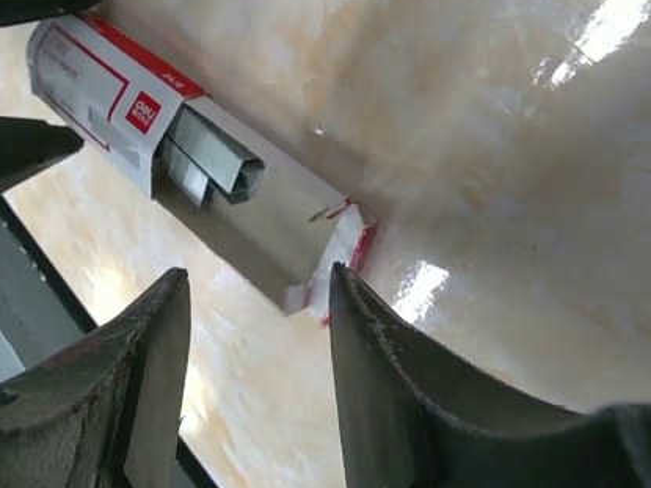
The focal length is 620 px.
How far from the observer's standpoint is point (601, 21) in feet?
0.34

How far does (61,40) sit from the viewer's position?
7.48 inches

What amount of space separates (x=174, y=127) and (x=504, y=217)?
10.0 centimetres

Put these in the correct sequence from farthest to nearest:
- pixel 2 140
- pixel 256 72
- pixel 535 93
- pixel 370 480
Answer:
pixel 2 140 → pixel 256 72 → pixel 535 93 → pixel 370 480

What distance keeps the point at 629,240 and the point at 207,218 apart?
4.59 inches

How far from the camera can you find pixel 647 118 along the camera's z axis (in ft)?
0.35

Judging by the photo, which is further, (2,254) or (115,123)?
(2,254)

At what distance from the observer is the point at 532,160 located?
12.2 cm

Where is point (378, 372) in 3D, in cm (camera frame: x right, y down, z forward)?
(0.7, 1.8, 8.9)

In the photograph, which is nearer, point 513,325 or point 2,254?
point 513,325

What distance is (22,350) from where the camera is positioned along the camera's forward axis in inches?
16.26

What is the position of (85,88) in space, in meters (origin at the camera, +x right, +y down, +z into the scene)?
(-0.076, -0.049, 0.186)

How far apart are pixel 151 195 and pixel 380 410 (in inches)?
4.92

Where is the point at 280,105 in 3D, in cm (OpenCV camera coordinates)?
(-1.2, -3.7, 16.2)

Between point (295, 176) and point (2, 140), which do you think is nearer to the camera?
point (295, 176)

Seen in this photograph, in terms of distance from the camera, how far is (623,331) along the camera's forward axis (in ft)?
0.41

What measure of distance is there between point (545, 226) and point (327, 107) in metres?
0.06

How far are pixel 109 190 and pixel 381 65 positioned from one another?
0.15 m

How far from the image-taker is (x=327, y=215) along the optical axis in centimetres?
16.4

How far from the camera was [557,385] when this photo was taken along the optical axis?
0.14 metres

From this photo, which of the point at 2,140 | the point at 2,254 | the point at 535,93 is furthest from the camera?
the point at 2,254

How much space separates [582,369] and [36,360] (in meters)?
0.36

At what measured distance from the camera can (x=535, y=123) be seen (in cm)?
11.9
